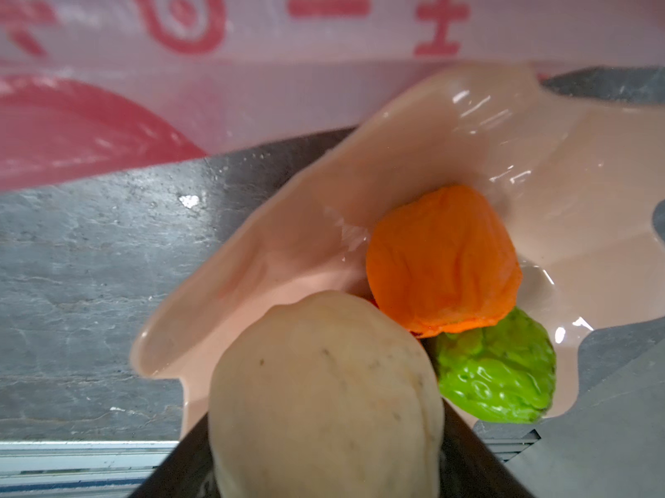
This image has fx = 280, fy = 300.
What depth does the camera see the spot at pixel 656,484 at? Use mm. Use a full sentence.
Answer: The estimated depth of the spot at pixel 656,484 from the camera is 374 millimetres.
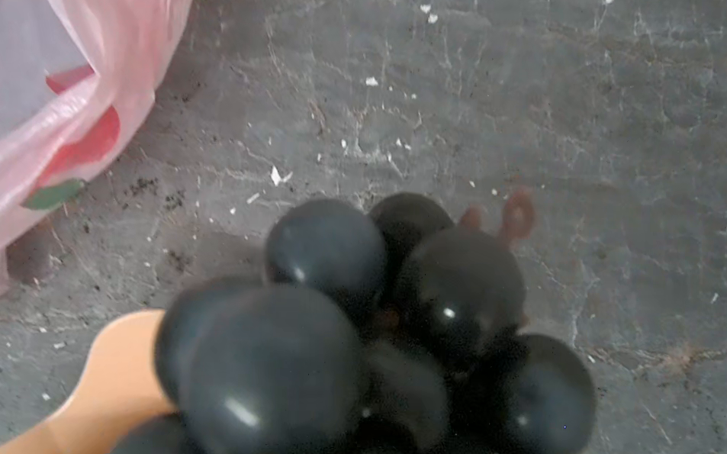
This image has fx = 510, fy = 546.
What depth does the camera see the spot at pixel 432,125 at? Use mm. Use a full sentence.
Answer: The estimated depth of the spot at pixel 432,125 from the camera is 304 millimetres.
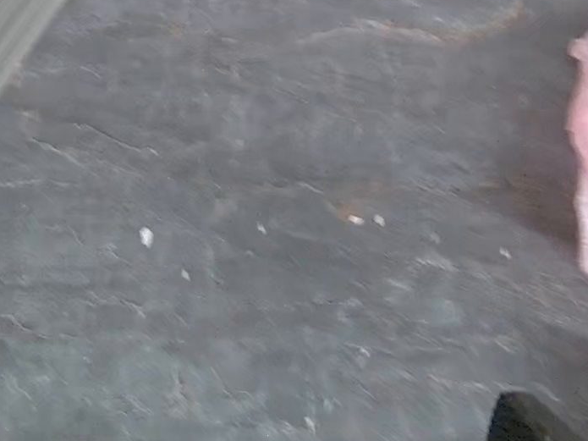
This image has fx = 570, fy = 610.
What depth does the camera see the spot at pixel 242,9 at? Use mm. Use a full sentence.
Answer: The estimated depth of the spot at pixel 242,9 from the camera is 429 millimetres.
